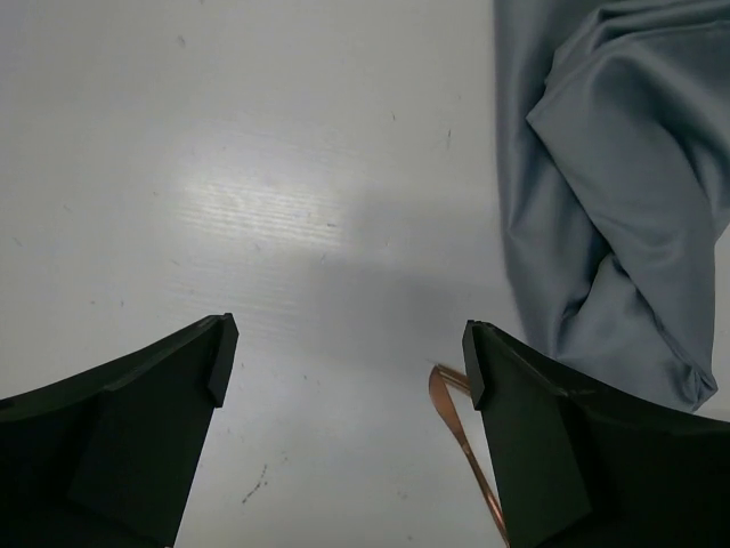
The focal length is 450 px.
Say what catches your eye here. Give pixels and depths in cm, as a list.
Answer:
- cutlery [462,440]: 37.3 cm
- cloth [616,194]: 32.1 cm

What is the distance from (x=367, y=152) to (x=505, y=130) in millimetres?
107

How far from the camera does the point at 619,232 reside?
329 millimetres

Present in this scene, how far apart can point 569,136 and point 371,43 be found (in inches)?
6.33

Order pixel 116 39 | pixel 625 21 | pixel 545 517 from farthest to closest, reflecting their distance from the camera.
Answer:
pixel 116 39 → pixel 625 21 → pixel 545 517

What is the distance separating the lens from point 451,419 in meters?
0.371

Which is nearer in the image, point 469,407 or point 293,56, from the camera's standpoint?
point 293,56

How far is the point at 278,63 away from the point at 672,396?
0.411 metres

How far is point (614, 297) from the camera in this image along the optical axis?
345mm

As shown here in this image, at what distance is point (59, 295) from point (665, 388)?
1.634ft

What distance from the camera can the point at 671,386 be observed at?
14.32 inches

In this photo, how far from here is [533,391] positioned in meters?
0.094

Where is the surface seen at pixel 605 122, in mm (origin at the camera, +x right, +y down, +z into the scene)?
(164, -106, 304)

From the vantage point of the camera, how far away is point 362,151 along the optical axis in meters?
0.345

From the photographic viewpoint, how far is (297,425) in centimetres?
37.0

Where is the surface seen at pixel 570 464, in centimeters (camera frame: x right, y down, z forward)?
(3.6, 3.2, 7.8)

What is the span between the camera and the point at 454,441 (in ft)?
1.228

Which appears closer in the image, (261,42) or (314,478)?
(261,42)
